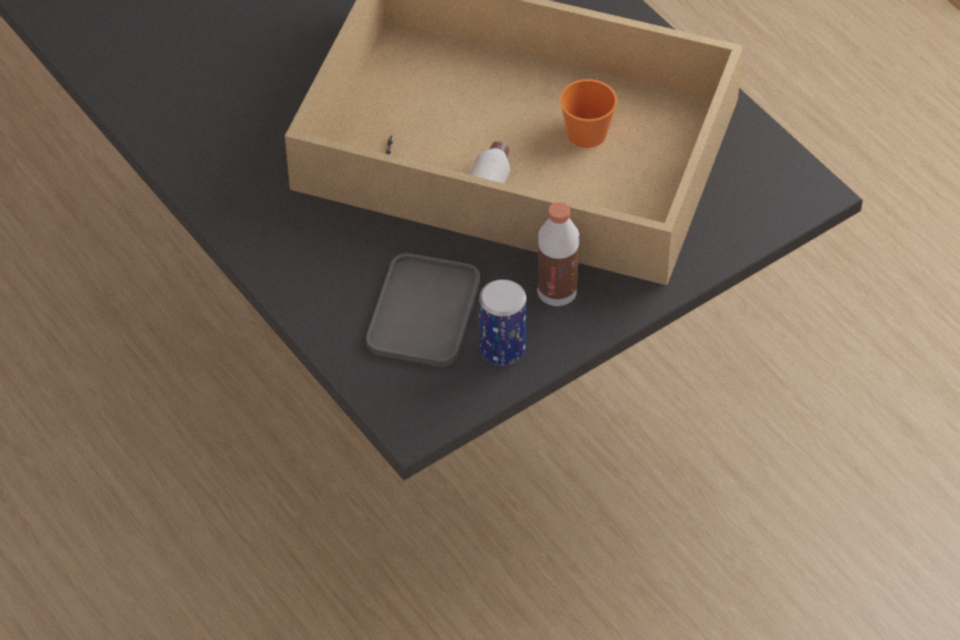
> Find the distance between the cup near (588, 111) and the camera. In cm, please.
Approx. 399cm
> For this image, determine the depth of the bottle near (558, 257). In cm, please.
Approx. 369cm
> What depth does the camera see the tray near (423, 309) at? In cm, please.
Approx. 377cm
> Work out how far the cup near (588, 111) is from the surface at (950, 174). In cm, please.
Approx. 103cm
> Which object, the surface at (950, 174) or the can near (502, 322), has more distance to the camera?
The surface at (950, 174)
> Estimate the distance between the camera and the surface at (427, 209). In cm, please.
Approx. 385cm
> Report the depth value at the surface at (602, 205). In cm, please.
Approx. 390cm
